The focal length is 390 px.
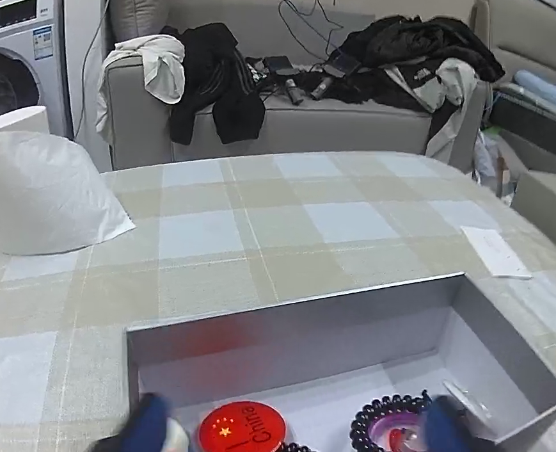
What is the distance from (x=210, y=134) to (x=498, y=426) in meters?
1.08

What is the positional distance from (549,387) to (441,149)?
1352 millimetres

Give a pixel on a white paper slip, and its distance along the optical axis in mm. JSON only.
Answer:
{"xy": [496, 252], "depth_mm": 345}

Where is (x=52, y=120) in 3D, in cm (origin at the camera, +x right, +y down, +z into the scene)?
(-75.7, -39.0, 115.3)

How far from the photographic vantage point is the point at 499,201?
0.46 meters

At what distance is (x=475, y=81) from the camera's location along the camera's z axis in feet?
4.13

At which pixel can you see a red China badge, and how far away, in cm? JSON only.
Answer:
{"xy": [241, 431], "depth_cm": 16.4}

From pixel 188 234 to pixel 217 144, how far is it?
856 mm

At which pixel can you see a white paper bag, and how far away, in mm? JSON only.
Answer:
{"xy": [38, 198], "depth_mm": 295}

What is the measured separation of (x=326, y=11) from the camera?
162.1cm

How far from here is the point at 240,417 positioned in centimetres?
17.4

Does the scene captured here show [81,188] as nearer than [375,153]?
Yes

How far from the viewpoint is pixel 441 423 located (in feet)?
0.29

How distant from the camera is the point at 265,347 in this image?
181 millimetres

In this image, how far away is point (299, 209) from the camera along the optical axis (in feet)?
1.29

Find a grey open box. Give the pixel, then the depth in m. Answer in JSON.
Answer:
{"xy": [294, 335], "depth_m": 0.182}

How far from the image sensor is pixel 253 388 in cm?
19.3

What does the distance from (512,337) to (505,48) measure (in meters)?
2.33

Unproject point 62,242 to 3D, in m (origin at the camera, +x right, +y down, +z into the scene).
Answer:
(-0.189, 0.007, 0.310)

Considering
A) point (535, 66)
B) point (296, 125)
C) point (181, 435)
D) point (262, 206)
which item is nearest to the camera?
point (181, 435)

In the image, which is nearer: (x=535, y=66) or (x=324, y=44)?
(x=324, y=44)
